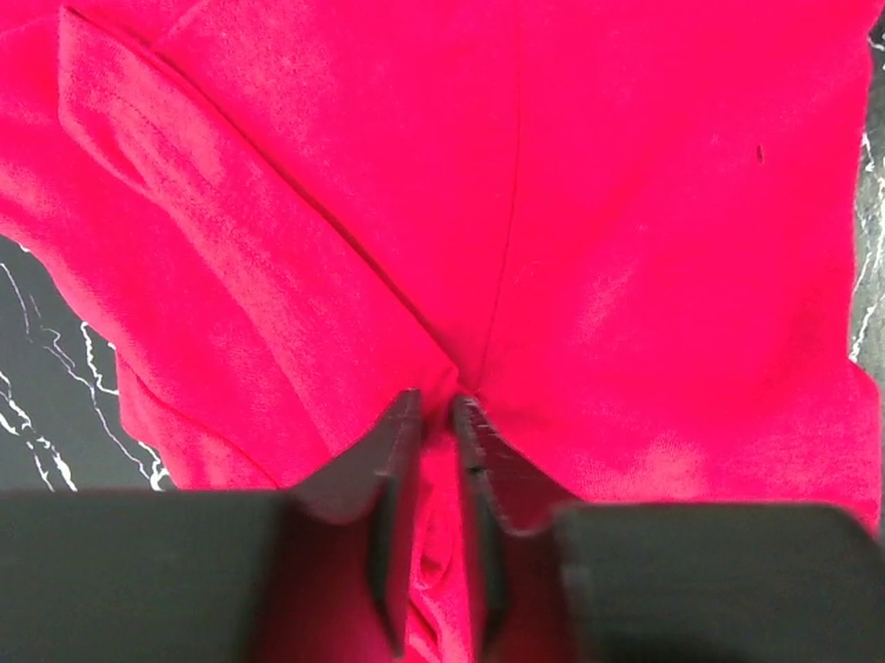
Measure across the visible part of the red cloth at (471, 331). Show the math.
Real size ≈ 20.9 cm
Edges: (101, 331), (845, 331)
Size in pixels = 845 - 101 = 744 px
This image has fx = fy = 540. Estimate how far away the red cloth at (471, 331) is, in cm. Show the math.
Depth = focal length * real size / size in pixels = 540 * 20.9 / 744 = 15.2 cm
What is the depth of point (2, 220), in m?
0.16
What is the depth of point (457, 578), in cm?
16.6
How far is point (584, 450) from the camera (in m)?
0.15
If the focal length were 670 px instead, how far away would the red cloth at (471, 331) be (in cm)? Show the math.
Depth = focal length * real size / size in pixels = 670 * 20.9 / 744 = 18.8 cm
